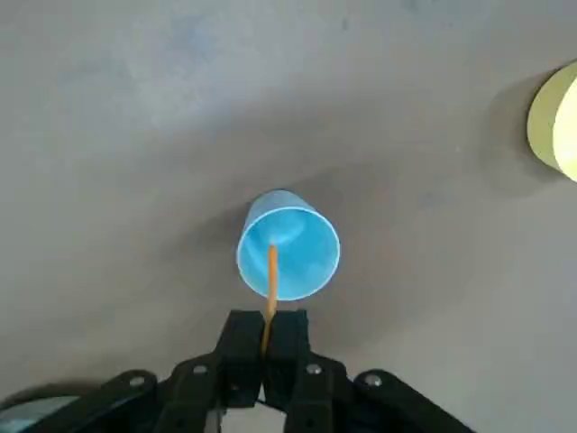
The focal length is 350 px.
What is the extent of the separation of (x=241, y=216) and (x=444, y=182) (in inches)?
7.97

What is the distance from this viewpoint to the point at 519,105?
33.0 centimetres

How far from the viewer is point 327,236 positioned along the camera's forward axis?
28.3cm

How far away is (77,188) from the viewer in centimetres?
29.6

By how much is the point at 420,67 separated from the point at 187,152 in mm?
216

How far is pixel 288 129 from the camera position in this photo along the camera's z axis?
306mm

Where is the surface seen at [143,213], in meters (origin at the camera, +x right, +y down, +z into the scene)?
(-0.132, -0.006, 0.312)

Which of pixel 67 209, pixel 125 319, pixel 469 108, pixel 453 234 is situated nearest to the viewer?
pixel 67 209

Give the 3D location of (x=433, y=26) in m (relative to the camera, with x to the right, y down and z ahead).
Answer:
(0.121, -0.165, 0.294)

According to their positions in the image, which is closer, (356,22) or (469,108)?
(356,22)

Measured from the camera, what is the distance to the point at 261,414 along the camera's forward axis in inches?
16.40

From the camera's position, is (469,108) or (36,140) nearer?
(36,140)

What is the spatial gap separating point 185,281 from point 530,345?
1.424 ft

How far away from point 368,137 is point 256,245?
142 mm

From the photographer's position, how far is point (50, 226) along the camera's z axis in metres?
0.304

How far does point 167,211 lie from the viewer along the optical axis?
1.032ft

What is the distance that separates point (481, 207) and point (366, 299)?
154mm

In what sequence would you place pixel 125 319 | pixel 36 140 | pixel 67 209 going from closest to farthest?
pixel 36 140 → pixel 67 209 → pixel 125 319

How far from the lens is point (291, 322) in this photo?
0.442 ft

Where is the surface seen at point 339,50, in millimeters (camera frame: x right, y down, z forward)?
(40, -142, 290)

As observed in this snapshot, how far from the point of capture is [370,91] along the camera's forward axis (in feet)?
1.001

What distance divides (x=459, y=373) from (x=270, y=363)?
0.422m

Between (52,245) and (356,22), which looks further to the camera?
(52,245)
